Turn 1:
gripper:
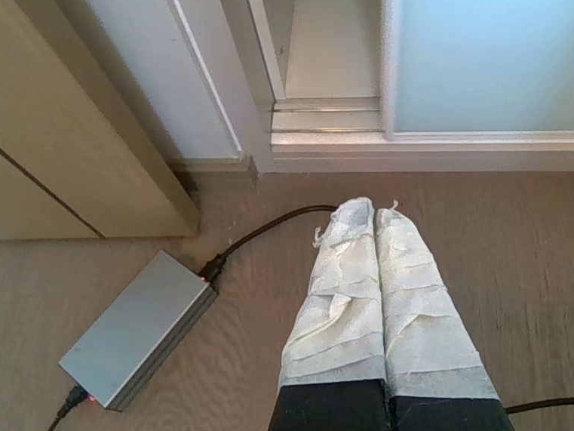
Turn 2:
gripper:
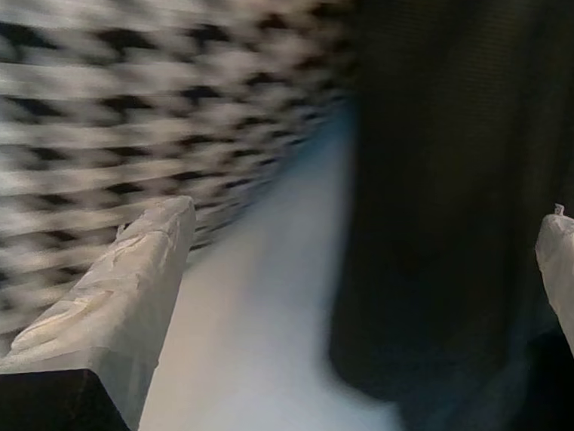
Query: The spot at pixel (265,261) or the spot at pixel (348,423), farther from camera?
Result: the spot at pixel (265,261)
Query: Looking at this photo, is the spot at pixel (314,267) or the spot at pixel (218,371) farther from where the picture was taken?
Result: the spot at pixel (314,267)
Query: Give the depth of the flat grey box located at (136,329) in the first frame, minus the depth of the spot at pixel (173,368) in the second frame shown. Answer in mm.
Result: 462 millimeters
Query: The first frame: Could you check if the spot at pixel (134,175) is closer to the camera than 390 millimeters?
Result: no
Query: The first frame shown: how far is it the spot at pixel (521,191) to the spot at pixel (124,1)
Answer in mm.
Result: approximately 618 millimeters
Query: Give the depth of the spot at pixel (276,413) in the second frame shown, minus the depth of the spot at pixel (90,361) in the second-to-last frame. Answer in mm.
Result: -450 millimeters
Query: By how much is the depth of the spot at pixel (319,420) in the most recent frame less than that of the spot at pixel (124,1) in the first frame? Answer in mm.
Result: 305 millimeters
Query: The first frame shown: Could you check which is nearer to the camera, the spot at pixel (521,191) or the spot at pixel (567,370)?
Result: the spot at pixel (567,370)
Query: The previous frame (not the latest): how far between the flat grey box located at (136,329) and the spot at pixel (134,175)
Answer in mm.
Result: approximately 218 millimeters
